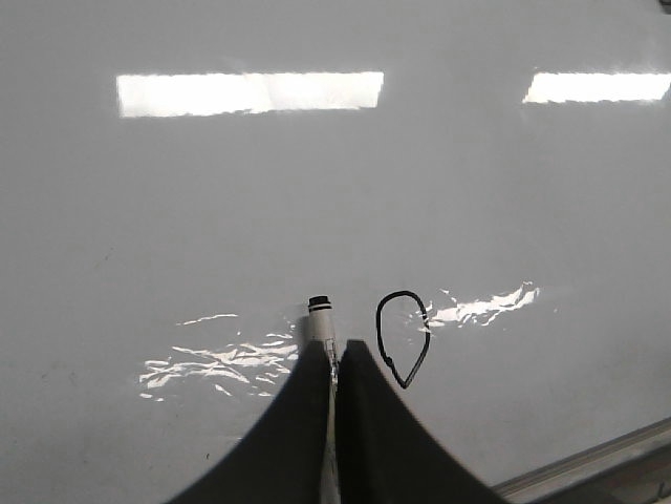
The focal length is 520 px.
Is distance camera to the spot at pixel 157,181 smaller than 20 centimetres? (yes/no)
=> No
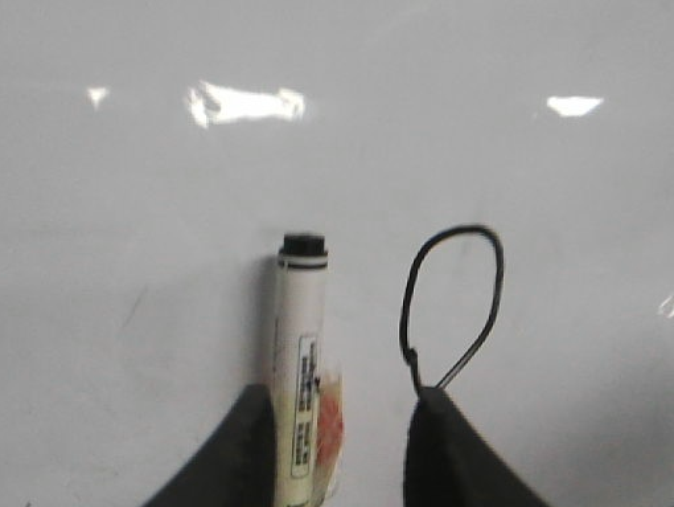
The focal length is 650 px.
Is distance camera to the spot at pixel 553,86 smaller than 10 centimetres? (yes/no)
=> No
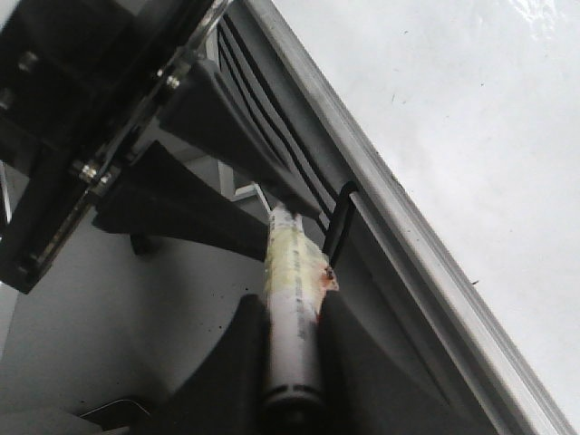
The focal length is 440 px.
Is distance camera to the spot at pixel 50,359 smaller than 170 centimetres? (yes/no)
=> Yes
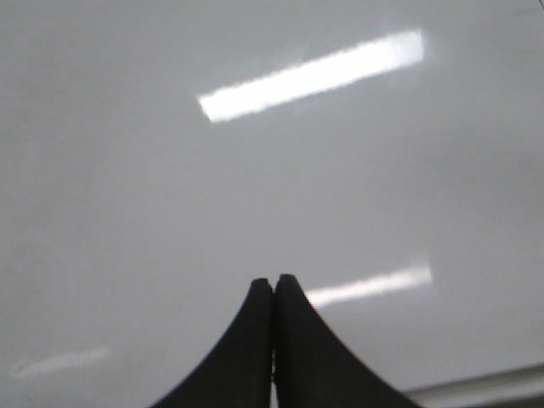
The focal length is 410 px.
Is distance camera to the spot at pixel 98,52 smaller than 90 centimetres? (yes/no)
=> Yes
